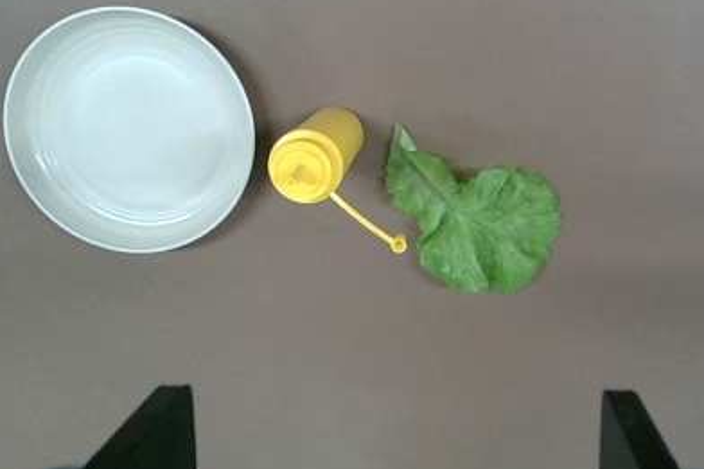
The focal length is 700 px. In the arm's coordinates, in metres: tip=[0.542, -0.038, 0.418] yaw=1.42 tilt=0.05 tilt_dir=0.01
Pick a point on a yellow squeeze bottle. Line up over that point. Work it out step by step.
Yellow squeeze bottle: pixel (311, 159)
Spot straight below the gripper: (427, 143)
Offset right in the image ≈ -0.069 m
Offset up in the image ≈ 0.014 m (as if seen from straight overhead; perspective puts the point's pixel below the landing spot)
Image right, in the arm's axes = (cos(yaw), sin(yaw)) = (cos(1.42), sin(1.42)) = (0.150, 0.989)
Image up, in the arm's axes = (-sin(yaw), cos(yaw)) = (-0.989, 0.150)
Move = offset right · image right + offset up · image up = -0.069 · (0.150, 0.989) + 0.014 · (-0.989, 0.150) = (-0.024, -0.066) m
New position = tip + move = (0.542, -0.038) + (-0.024, -0.066) = (0.518, -0.104) m
Length of the move = √((-0.024)² + (-0.066)²) = 0.070 m
Already lined up (within 0.02 m)? 0.070 ≥ 0.02, so no
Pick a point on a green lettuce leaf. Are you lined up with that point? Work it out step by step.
Green lettuce leaf: pixel (491, 223)
Spot straight below the gripper: (427, 143)
Offset right in the image ≈ 0.052 m
Offset up in the image ≈ -0.066 m
Image right, in the arm's axes = (cos(yaw), sin(yaw)) = (cos(1.42), sin(1.42)) = (0.150, 0.989)
Image up, in the arm's axes = (-sin(yaw), cos(yaw)) = (-0.989, 0.150)
Move = offset right · image right + offset up · image up = 0.052 · (0.150, 0.989) + (-0.066) · (-0.989, 0.150) = (0.073, 0.042) m
New position = tip + move = (0.542, -0.038) + (0.073, 0.042) = (0.615, 0.004) m
Length of the move = √(0.073² + 0.042²) = 0.084 m
Lined up (within 0.02 m)? 0.084 ≥ 0.02, so no
